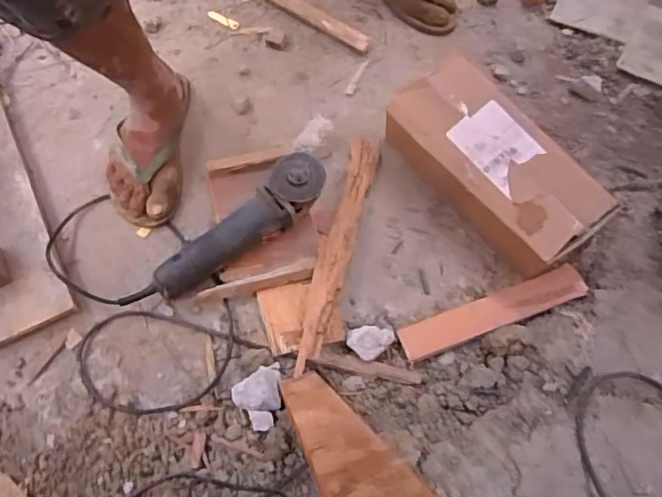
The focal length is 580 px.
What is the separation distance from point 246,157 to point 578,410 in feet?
1.898

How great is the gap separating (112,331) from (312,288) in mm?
283

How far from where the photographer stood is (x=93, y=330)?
0.794m

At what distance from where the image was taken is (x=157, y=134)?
84.0cm

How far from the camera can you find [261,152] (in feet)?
2.940

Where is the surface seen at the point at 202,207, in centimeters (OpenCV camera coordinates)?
(-19.6, -6.2, 87.7)

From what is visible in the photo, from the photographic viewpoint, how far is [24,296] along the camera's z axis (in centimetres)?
77.6

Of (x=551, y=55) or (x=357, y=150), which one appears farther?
(x=551, y=55)

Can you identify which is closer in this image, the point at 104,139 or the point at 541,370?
the point at 541,370

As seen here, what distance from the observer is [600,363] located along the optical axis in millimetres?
762

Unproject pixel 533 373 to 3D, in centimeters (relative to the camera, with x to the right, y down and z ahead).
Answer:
(26.7, 16.5, 77.3)

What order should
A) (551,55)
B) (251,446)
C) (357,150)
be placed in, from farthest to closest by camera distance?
(551,55) > (357,150) > (251,446)

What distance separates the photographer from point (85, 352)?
78.1 cm

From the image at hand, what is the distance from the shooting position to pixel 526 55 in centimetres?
102.8

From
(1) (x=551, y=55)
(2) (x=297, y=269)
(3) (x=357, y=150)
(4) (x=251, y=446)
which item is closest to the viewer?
(4) (x=251, y=446)

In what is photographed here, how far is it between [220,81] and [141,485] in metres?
0.623

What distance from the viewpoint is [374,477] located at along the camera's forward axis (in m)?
0.351

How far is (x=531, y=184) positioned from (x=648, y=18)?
1.665 ft

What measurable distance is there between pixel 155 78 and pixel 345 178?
31.2cm

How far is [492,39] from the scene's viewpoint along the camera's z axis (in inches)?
41.08

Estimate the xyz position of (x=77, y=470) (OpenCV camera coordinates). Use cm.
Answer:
(-32.0, 28.0, 72.4)

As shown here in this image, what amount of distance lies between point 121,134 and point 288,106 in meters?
0.263
